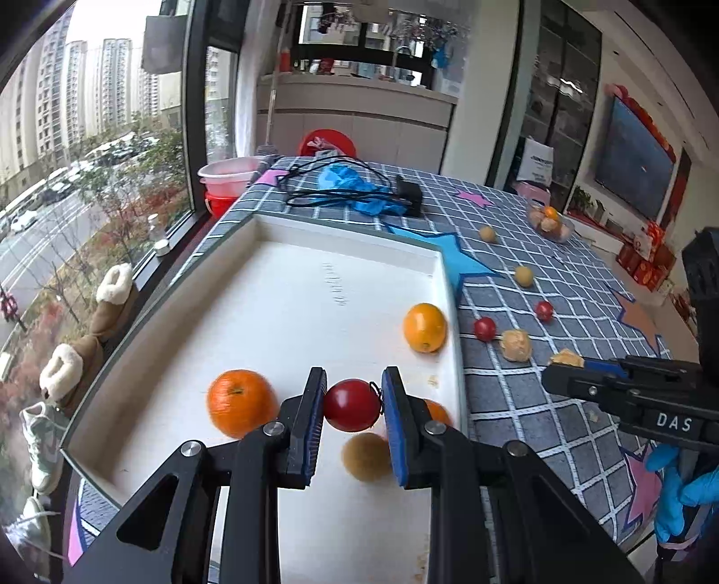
Q1. quick check: the surface at <405, 210> or the surface at <163, 213> closer to cam?
A1. the surface at <405, 210>

Q2. If I'm looking through this camera, how far away is the surface at <370, 524>?
A2. 11.1 cm

Q3. In terms of depth, which comes first from the camera: the surface at <285, 121> or the surface at <470, 327>?
A3. the surface at <470, 327>

Q4. Tell me how far into the scene the surface at <567, 431> sits, measured from the camera.
A4. 15.6 cm

